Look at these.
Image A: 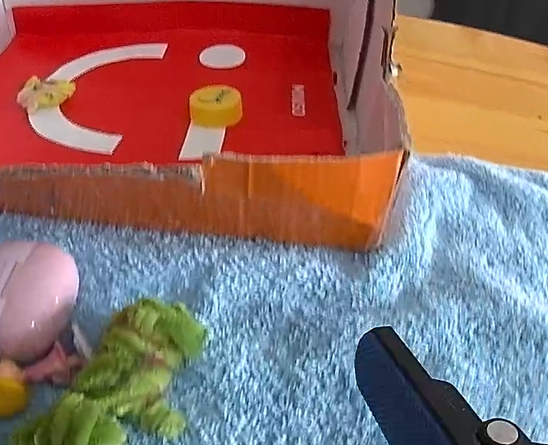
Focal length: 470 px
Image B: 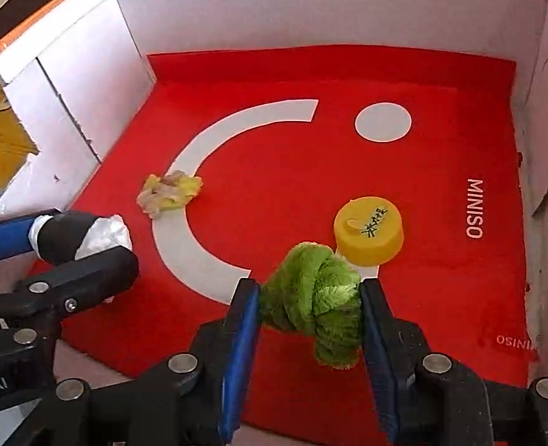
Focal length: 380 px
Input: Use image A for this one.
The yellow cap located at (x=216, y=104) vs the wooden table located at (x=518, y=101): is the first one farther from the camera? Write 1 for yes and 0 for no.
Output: 0
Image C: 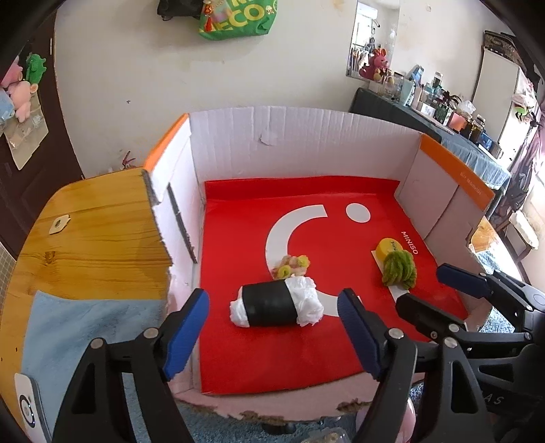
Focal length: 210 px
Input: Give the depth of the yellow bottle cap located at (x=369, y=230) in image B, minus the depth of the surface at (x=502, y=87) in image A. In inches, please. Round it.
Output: -8
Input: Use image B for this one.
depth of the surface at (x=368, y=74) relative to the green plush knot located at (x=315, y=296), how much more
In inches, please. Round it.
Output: 4
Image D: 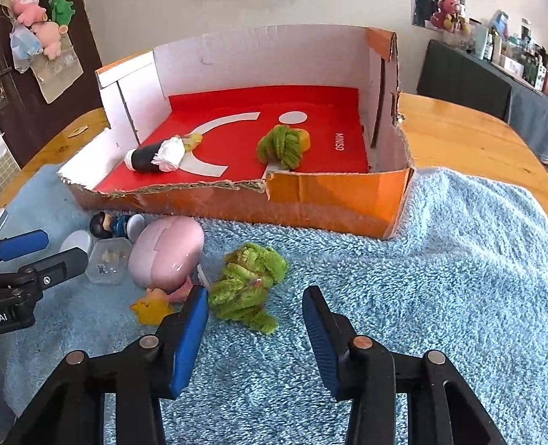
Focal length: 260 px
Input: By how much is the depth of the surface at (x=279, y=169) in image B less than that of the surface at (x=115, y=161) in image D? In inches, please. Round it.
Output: 2
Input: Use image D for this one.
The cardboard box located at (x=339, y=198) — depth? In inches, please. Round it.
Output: 5
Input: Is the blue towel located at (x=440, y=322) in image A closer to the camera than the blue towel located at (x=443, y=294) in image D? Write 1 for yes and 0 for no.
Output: 0
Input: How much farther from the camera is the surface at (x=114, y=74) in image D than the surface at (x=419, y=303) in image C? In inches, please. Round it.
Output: 4
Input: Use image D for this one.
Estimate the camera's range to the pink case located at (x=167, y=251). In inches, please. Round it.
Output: 5
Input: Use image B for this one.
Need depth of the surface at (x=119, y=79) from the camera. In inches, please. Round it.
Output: 10
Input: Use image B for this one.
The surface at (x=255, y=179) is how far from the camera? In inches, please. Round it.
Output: 8
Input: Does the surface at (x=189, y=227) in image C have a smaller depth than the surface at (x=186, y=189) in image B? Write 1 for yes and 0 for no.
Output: 1
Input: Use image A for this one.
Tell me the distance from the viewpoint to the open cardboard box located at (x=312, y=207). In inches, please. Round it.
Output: 7
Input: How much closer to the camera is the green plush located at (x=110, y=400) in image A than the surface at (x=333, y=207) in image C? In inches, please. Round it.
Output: 4
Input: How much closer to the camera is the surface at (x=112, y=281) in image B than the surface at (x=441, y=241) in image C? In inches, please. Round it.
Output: 2
